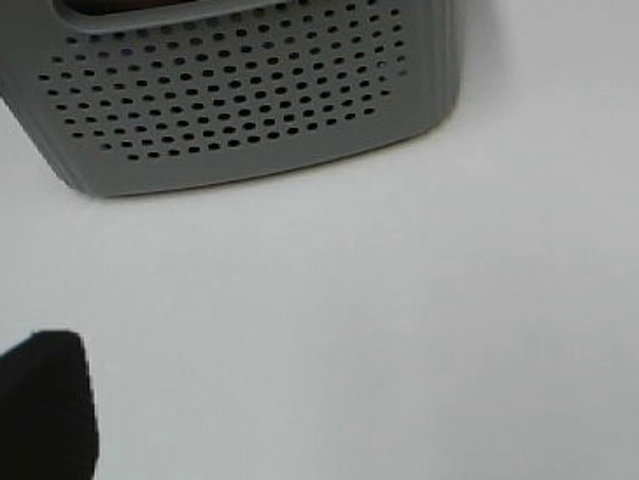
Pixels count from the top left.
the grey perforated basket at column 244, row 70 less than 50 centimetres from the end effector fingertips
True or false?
True.
